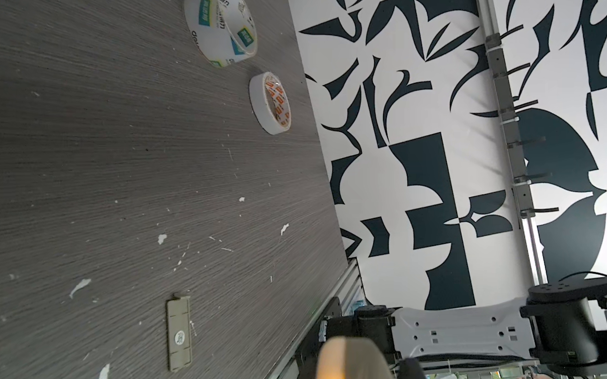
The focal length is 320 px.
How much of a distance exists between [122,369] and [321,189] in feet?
1.698

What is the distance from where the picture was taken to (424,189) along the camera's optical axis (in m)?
0.762

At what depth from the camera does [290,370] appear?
45.5 cm

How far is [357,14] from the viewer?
789 mm

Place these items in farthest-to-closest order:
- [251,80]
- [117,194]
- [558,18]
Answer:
[558,18], [251,80], [117,194]

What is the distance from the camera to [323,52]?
829 millimetres

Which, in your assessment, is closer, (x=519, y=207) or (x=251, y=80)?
(x=251, y=80)

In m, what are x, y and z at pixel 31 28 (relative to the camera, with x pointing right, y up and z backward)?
(-0.185, 0.104, -0.261)

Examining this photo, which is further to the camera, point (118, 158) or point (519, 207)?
point (519, 207)

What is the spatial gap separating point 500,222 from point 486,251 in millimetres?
76

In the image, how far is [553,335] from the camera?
32.8 cm

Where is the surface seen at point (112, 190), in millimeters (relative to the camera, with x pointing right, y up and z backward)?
(-150, -2, -286)

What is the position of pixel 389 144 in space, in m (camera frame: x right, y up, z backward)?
(0.223, 0.107, -0.786)

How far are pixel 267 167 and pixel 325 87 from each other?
394 mm

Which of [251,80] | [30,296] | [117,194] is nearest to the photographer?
[30,296]

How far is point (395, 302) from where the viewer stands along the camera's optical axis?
0.814 metres

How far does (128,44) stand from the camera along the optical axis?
33.4 cm

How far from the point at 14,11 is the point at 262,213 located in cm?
30.1

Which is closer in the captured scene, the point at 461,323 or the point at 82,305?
the point at 82,305

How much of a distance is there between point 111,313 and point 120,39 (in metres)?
0.226

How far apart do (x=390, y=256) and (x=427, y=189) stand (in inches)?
7.65

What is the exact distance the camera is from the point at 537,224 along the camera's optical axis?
66.0cm

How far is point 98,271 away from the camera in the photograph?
262 mm
